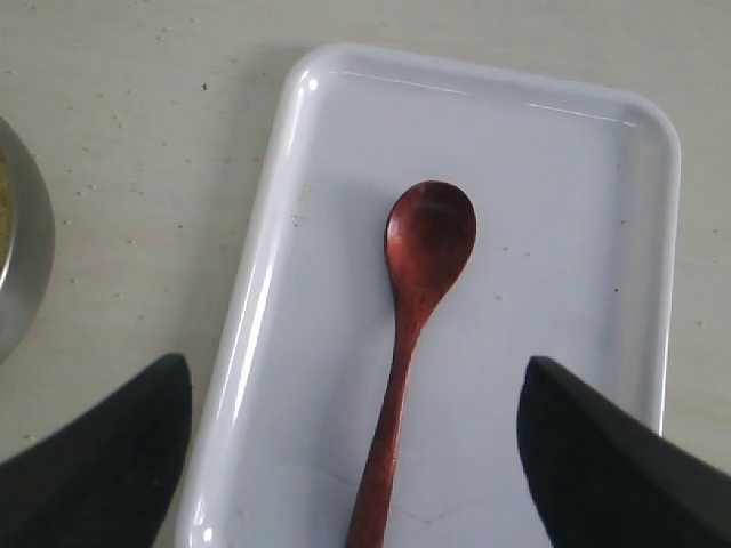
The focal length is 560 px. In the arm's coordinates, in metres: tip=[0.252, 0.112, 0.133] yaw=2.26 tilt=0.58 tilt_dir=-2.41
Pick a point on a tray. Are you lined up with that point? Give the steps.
Tray: pixel (567, 166)
Spot straight below the gripper: (362, 390)
Gap right in the image ≈ 0.107 m
Gap up in the image ≈ 0.117 m
Image right, in the arm's axes = (cos(yaw), sin(yaw)) = (cos(2.26), sin(2.26)) = (-0.636, 0.772)
Image up, in the arm's axes = (-sin(yaw), cos(yaw)) = (-0.772, -0.636)
Move = gap right × image right + gap up × image up = 0.107 × (-0.636, 0.772) + 0.117 × (-0.772, -0.636) = (-0.158, 0.008) m
New position = tip + move = (0.252, 0.112) + (-0.158, 0.008) = (0.094, 0.120) m
Distance to move = √((-0.158)² + 0.008²) = 0.158 m
Lined up (within 0.02 m)? 0.158 ≥ 0.02, so no
